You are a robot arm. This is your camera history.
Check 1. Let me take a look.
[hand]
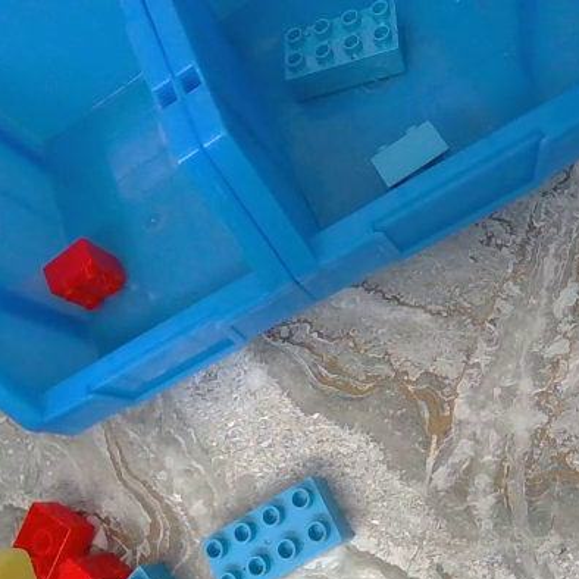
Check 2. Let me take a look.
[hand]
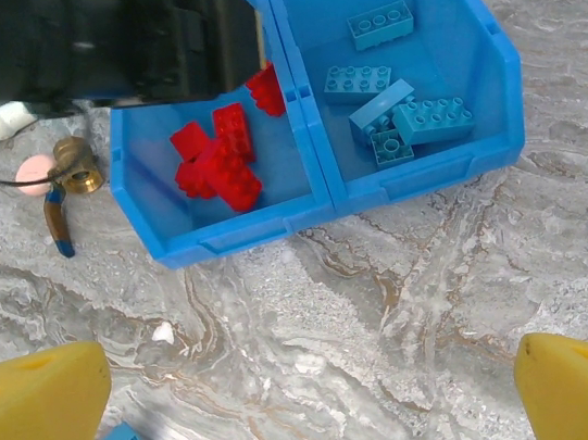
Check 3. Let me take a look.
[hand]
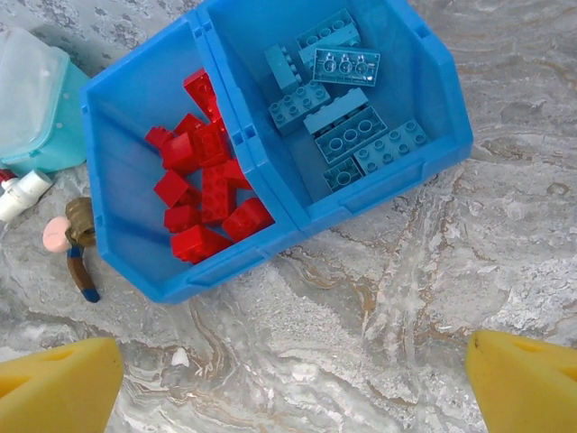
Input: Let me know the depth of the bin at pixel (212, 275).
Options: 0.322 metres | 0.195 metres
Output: 0.322 metres
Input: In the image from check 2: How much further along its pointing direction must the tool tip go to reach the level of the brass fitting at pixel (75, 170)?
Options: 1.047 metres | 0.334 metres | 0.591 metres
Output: 0.334 metres
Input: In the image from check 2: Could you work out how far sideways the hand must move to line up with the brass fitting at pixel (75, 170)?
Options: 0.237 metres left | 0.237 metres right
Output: 0.237 metres left
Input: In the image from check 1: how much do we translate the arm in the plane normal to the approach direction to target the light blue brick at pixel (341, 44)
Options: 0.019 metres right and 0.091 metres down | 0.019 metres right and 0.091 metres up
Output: 0.019 metres right and 0.091 metres up
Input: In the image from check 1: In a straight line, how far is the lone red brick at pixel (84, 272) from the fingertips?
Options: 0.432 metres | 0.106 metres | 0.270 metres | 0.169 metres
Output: 0.270 metres
